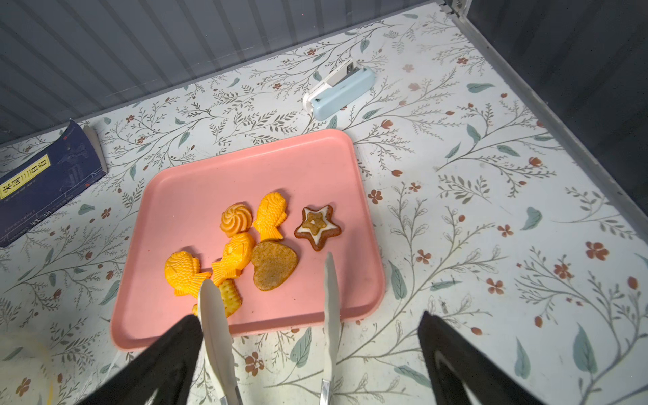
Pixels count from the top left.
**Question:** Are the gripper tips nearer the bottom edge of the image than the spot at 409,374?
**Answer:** No.

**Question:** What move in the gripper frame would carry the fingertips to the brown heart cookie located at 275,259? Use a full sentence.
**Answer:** Move the gripper 4.3 cm left, 7.3 cm down and 12.7 cm forward.

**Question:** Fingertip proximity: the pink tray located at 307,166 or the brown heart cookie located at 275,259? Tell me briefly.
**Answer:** The brown heart cookie is the nearer one.

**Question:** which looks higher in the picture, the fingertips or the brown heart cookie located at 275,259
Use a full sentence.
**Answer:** The brown heart cookie located at 275,259 is higher in the picture.

